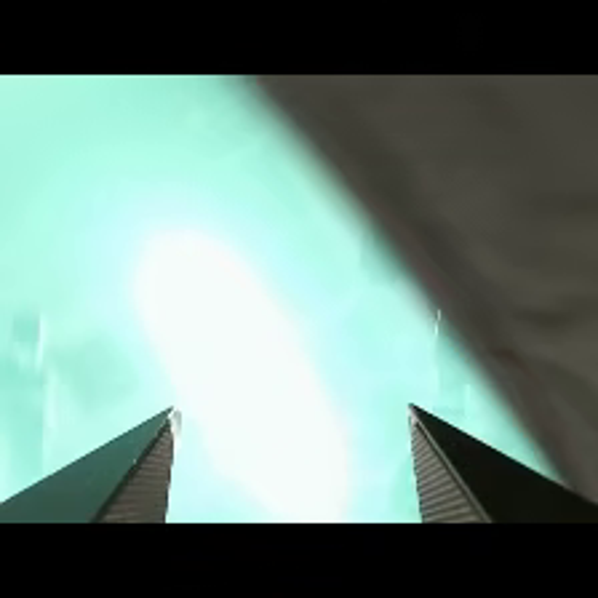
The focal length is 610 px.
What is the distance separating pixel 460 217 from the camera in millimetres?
313

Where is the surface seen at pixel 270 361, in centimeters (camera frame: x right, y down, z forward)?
(0.7, 1.7, 36.0)

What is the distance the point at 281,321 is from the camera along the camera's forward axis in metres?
0.353

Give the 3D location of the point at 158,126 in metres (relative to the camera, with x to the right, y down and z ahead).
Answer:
(-0.057, -0.116, 0.345)

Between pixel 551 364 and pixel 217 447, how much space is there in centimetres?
19.7

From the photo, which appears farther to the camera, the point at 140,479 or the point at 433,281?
the point at 433,281

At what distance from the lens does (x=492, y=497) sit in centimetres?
12.1

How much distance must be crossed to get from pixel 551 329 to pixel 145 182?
236 mm

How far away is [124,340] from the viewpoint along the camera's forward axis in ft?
1.250

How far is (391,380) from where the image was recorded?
1.129 feet

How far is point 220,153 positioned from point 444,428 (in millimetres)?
233

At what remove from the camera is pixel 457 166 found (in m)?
0.307

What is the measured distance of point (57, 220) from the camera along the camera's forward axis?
374mm

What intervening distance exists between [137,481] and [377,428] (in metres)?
0.242

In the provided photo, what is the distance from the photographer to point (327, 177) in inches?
12.80

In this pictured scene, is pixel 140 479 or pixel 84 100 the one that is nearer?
pixel 140 479

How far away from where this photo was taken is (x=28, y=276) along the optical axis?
0.388 m

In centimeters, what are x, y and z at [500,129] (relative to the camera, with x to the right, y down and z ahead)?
(11.7, -9.8, 29.8)

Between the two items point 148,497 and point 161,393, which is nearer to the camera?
point 148,497

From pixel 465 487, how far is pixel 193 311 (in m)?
0.252

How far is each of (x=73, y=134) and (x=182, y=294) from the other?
0.113m
